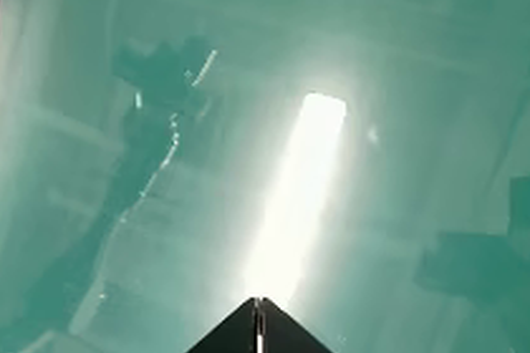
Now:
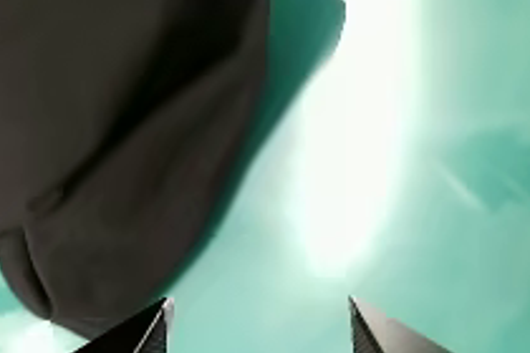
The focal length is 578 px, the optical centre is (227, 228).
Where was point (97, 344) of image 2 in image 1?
on the gripper
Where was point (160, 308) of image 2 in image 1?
on the gripper
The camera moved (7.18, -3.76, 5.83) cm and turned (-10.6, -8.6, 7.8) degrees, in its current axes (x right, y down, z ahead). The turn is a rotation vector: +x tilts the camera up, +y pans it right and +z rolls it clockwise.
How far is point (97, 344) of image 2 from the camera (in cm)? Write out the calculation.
Same point in image 1: it moves with the camera, so can't triangulate
Depth ~ 13.4 cm
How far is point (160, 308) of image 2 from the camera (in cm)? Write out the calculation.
Same point in image 1: it moves with the camera, so can't triangulate
Depth ~ 15.8 cm
